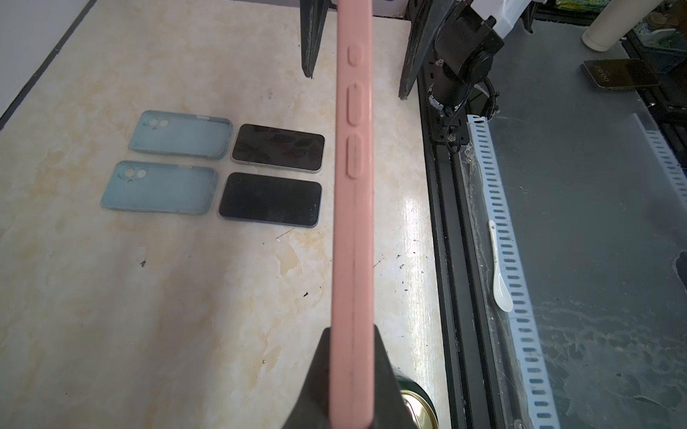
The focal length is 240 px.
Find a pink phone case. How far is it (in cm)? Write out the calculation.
Position in the image: (351, 353)
Opposite edges: (334, 214), (373, 214)
Size in pixels = 373 − 334 = 39 px
Actual size ≈ 1.0 cm
Depth = focal length × actual size ÷ size in pixels = 240 × 1.0 ÷ 39 = 6.2 cm
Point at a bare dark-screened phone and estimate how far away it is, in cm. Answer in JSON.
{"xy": [621, 75], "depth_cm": 54.3}
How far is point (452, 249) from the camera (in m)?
0.37
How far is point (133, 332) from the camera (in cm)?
29.7
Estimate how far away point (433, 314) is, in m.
0.33
